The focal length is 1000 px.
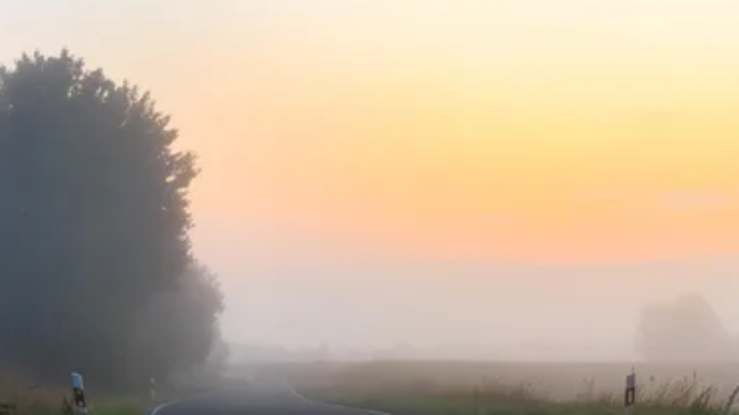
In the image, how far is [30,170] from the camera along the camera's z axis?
155 feet

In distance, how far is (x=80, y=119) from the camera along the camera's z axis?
157ft

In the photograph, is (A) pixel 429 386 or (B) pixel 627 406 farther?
(A) pixel 429 386

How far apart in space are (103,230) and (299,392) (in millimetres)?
14770

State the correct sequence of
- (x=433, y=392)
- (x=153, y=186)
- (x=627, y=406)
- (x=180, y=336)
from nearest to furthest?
(x=627, y=406) < (x=433, y=392) < (x=153, y=186) < (x=180, y=336)

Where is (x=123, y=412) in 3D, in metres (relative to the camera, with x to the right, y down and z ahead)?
(-7.37, 6.16, 30.32)

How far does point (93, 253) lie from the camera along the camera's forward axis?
159 ft

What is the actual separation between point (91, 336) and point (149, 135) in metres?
10.2

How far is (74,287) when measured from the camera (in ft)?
159

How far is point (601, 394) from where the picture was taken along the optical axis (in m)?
26.5

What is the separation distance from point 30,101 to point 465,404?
27.5 meters

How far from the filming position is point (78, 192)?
158 ft

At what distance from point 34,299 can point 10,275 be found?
4.99 ft

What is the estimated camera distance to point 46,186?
4757cm

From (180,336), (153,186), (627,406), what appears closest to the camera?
(627,406)

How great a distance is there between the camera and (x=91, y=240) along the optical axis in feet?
159

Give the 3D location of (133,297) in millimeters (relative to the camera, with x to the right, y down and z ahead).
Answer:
(-11858, 4553, 51009)

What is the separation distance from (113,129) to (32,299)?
882 centimetres

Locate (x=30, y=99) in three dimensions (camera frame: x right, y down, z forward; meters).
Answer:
(-15.60, -4.95, 47.44)

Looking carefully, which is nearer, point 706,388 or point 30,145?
point 706,388

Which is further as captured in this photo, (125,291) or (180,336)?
(180,336)

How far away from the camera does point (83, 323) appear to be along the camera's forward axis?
4866cm

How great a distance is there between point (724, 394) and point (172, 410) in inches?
775
